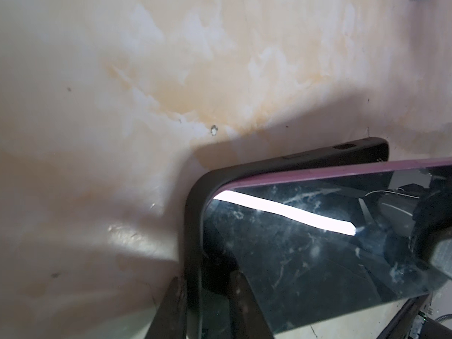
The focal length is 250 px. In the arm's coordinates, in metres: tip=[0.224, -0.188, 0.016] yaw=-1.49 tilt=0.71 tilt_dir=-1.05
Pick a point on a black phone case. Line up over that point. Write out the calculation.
Black phone case: at (194, 207)
Where the gripper would land: (204, 293)
Gap right in the picture ≈ -0.003 m
Gap up in the picture ≈ 0.033 m
Picture right, in the arm's axes = (cos(yaw), sin(yaw)) = (cos(-1.49), sin(-1.49)) = (0.081, -0.997)
Picture up, in the arm's axes = (-sin(yaw), cos(yaw)) = (0.997, 0.081)
Move = gap right × picture right + gap up × picture up = -0.003 × (0.081, -0.997) + 0.033 × (0.997, 0.081) = (0.033, 0.006) m
New position = tip + move = (0.224, -0.188) + (0.033, 0.006) = (0.257, -0.182) m
Distance to move = √(0.033² + 0.006²) = 0.034 m
Lined up before the move (within 0.02 m)? 0.034 ≥ 0.02, so no
